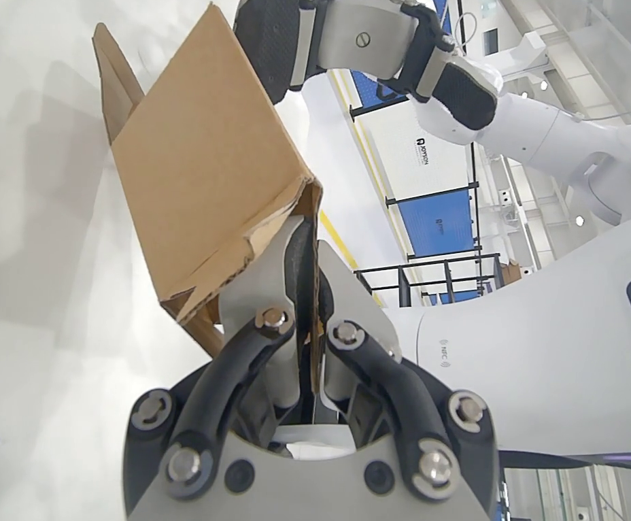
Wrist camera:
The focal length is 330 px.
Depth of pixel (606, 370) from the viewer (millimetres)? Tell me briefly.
The distance between the lens and pixel (606, 370) is 318 millimetres.

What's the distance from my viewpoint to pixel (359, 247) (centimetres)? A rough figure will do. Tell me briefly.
Pixel (359, 247) sits 293 centimetres from the camera.

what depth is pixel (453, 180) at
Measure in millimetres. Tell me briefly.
Pixel (453, 180) appears at a camera distance of 3675 millimetres.

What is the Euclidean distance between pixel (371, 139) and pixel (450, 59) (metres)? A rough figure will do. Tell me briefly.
Pixel (450, 59) lies at a distance from pixel (371, 139) of about 3.65 metres.

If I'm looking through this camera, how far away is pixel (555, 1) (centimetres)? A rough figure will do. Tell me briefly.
In this image, the depth of pixel (555, 1) is roughly 439 centimetres.

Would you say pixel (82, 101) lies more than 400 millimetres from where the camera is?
no

